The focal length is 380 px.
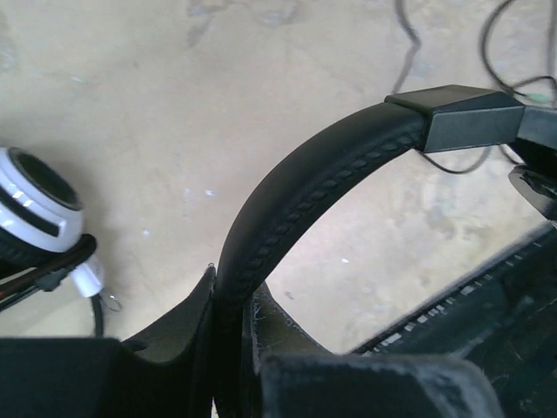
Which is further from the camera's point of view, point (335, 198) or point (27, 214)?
point (27, 214)

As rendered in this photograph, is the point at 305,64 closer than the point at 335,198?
No

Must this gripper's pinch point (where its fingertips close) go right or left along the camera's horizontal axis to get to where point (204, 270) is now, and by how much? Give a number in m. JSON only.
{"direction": "left", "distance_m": 0.059}

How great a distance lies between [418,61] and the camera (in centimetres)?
42.6

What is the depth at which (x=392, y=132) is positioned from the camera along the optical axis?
8.8 cm

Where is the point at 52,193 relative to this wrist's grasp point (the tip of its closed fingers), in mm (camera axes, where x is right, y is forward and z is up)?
(-146, 111, 37)

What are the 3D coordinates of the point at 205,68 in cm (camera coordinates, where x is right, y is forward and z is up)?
(-7.1, 35.9, 13.6)

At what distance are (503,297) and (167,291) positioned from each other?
40.3 cm

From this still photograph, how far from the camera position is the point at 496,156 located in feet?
1.531

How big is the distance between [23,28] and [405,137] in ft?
1.190

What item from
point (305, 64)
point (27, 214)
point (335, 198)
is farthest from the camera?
point (305, 64)

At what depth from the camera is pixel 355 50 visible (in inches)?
15.88

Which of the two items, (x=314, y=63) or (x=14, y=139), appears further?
(x=314, y=63)

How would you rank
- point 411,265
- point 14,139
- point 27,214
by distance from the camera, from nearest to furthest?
1. point 27,214
2. point 14,139
3. point 411,265

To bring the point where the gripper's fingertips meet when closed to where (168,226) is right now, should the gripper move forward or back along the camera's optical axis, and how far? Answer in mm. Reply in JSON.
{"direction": "forward", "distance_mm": 211}

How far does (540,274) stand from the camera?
481 mm

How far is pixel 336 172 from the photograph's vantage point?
8.9 cm

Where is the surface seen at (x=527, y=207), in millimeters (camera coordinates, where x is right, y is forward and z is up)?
(314, 485, 1)

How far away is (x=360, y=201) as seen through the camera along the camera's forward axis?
0.417 m

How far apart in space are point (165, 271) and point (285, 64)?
0.240 m

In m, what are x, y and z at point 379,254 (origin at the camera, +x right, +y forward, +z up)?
(0.114, 0.429, -0.052)

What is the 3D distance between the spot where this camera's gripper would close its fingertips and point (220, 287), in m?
0.048

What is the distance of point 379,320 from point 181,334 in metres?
0.390

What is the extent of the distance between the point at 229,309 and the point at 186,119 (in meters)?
0.292

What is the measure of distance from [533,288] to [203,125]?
44.7cm

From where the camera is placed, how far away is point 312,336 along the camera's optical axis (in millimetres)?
411

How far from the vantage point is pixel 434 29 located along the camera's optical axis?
430 mm
